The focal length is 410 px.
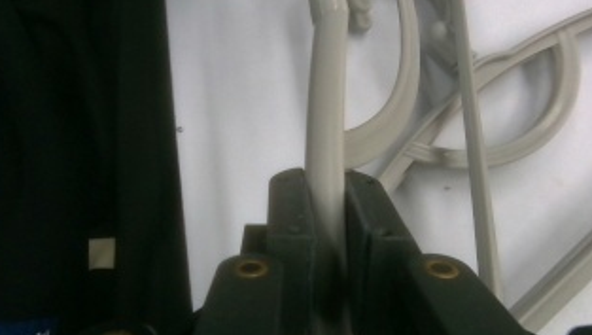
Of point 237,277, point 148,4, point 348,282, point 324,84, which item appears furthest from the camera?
point 148,4

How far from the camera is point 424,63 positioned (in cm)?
23.4

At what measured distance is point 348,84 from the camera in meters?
0.226

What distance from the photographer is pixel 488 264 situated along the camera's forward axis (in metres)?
0.202

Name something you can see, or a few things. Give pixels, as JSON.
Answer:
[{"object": "top hanger", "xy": [328, 118]}]

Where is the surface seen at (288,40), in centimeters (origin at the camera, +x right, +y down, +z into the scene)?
(-0.4, -7.0, 23.0)

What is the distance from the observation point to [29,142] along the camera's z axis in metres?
0.243

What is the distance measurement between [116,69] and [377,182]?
0.764 ft

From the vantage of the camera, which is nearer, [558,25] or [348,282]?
[348,282]

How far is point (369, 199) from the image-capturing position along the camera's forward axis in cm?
9.2

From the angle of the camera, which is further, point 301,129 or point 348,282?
point 301,129

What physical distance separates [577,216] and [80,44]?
0.317 m

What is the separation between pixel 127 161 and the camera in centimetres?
21.3

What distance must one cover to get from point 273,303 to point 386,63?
196mm

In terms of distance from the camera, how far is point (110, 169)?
0.257 m

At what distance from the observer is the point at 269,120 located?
0.705 ft

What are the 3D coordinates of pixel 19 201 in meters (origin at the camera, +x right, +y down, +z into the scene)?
(-0.157, 0.019, 0.227)

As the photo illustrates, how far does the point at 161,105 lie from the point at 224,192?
0.188ft
